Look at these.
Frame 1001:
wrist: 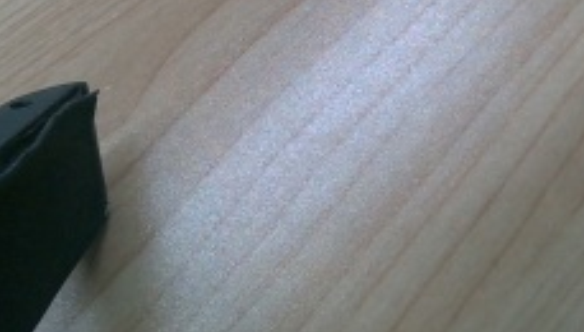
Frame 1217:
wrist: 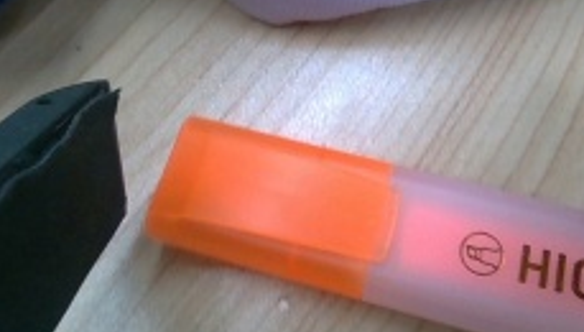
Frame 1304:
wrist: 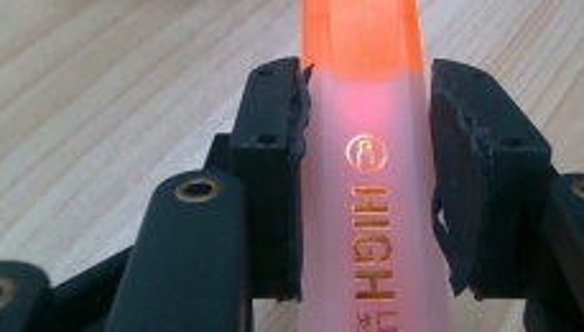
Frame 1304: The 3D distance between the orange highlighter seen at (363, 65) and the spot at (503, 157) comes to 38 millimeters.
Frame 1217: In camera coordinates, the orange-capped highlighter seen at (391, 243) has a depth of 93 millimeters.
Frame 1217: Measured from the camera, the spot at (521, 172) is 107 millimeters away.
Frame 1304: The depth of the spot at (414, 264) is 91 millimeters.
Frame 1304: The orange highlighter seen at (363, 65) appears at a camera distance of 104 millimeters.
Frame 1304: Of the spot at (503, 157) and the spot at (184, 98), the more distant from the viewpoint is the spot at (184, 98).
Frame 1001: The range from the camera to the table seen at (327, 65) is 107 millimeters.
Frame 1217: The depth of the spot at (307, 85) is 117 millimeters.
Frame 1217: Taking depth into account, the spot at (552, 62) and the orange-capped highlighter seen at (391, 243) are 56 millimeters apart.
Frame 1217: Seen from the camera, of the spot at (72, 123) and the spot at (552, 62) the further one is the spot at (552, 62).
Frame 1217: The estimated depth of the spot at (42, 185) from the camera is 74 millimeters.
